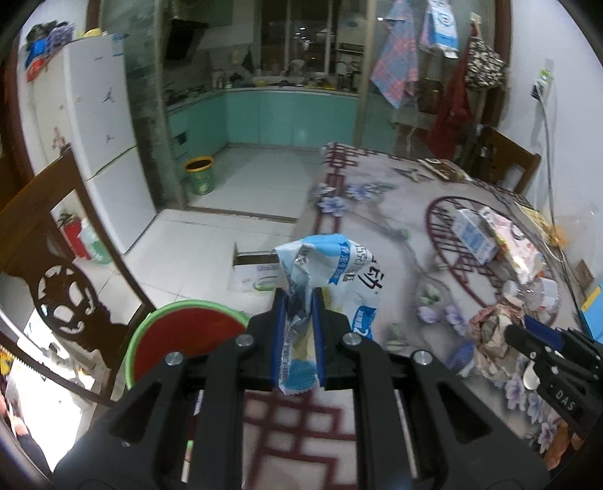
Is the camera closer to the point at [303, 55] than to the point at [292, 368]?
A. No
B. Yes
A
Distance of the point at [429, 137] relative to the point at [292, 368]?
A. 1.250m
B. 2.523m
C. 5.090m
A
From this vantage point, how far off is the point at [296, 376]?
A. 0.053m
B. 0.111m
B
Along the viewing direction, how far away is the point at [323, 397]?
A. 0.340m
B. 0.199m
B
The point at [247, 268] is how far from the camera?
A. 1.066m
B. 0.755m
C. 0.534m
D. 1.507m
A
